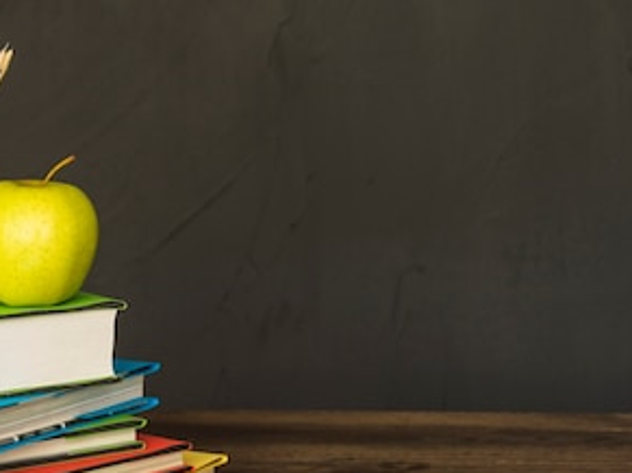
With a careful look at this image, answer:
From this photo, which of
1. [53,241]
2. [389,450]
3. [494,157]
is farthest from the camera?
[494,157]

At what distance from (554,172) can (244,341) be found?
571 millimetres

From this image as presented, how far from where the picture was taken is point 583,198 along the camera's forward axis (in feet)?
7.29

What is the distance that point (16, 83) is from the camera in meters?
2.27

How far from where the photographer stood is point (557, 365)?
225 cm

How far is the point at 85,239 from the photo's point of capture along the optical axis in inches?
41.7

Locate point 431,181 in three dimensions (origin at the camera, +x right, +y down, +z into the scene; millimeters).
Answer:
(185, -89, 2243)

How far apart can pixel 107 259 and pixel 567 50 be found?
812mm

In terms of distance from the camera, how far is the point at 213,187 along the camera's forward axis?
227cm

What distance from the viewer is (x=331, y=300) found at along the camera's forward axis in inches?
89.2

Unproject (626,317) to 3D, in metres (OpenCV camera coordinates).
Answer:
(0.50, 0.13, 2.23)

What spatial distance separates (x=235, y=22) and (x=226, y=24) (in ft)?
0.05

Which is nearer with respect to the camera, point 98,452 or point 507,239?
point 98,452

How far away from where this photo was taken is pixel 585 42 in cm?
220

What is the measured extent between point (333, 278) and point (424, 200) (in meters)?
0.19

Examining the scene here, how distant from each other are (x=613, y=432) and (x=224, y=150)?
3.56ft

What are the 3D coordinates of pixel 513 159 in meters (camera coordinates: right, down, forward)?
(0.32, -0.12, 2.23)

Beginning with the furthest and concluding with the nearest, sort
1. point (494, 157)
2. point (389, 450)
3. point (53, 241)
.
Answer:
point (494, 157) > point (389, 450) > point (53, 241)

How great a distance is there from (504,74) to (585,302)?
1.27ft

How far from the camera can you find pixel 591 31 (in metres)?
2.20

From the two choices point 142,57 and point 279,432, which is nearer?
point 279,432

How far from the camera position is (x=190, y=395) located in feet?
7.54

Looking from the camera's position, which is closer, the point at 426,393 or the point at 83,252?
the point at 83,252
